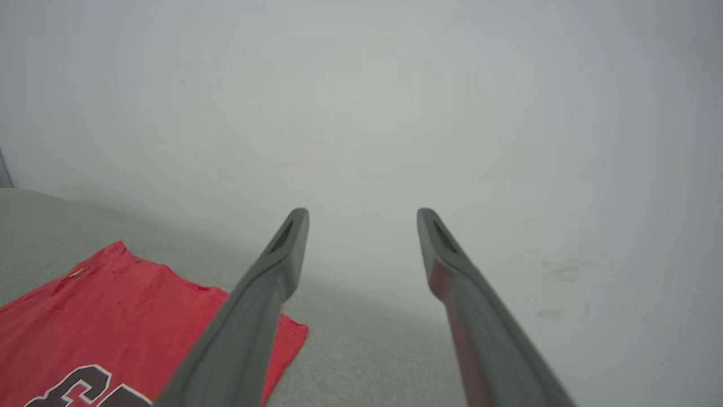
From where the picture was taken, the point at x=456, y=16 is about 363 mm away.
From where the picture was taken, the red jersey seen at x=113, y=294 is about 350 mm away.
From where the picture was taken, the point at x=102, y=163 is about 623 mm away.
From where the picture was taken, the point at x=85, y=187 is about 671 mm away.
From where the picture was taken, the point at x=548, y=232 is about 438 mm away.
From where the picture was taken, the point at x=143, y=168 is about 596 mm away.
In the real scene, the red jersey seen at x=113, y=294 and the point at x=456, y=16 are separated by 588 mm, point to point.
